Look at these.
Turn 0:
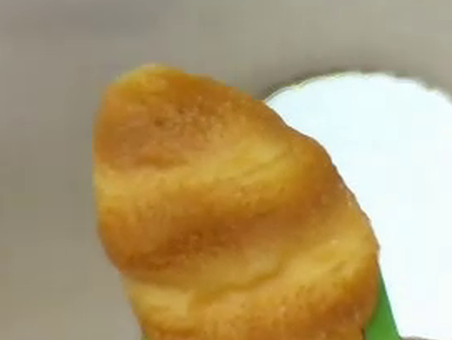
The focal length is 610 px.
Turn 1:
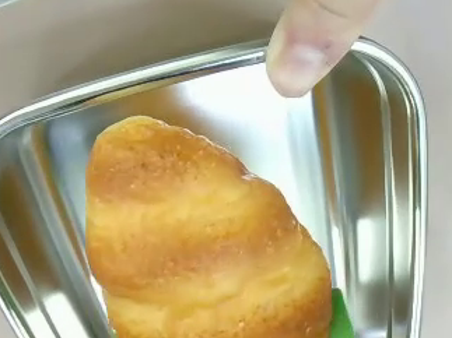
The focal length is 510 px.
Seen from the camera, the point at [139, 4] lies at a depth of 15.9 centimeters.
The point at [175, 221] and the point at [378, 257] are 13.6 centimeters apart.
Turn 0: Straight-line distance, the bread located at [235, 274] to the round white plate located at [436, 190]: 29.4 centimeters.
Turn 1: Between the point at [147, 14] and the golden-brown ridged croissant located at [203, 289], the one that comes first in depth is the golden-brown ridged croissant located at [203, 289].
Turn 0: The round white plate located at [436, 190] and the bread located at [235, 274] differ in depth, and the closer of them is the bread.
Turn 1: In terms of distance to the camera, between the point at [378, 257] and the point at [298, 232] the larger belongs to the point at [378, 257].
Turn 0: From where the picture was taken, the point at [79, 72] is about 33.2 centimeters away.
